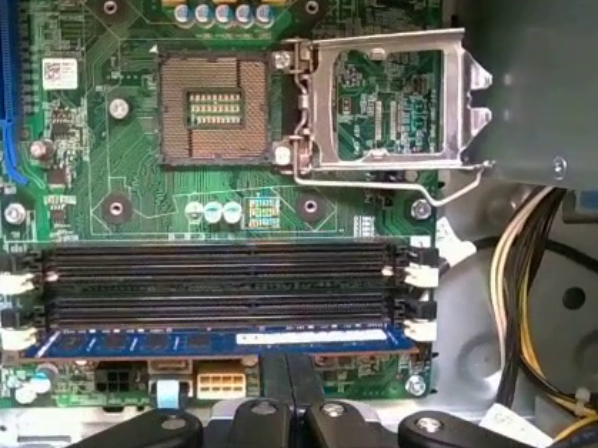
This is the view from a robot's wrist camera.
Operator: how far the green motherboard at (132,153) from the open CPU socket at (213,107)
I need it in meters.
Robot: 0.036m
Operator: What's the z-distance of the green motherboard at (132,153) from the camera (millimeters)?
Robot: 210mm
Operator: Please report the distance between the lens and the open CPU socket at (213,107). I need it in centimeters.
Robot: 21.1cm
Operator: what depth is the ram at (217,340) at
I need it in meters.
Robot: 0.201m
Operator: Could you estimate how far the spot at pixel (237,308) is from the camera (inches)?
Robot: 8.6in
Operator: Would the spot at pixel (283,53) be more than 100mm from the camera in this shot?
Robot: Yes
